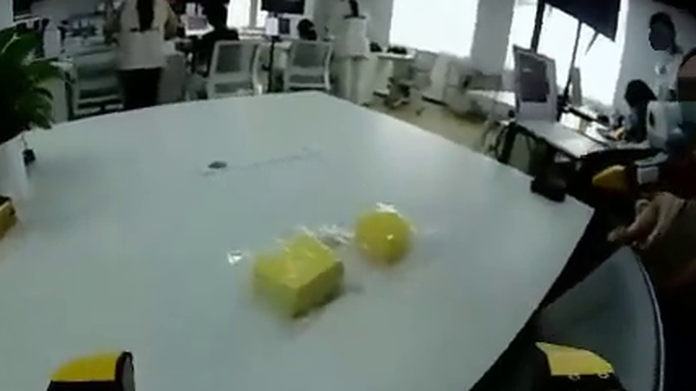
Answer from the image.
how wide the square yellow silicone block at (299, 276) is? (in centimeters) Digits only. 10.0
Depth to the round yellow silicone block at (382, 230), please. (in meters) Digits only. 0.467
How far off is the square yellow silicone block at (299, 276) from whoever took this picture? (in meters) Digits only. 0.361
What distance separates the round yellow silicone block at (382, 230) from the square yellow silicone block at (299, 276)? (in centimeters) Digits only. 15.3
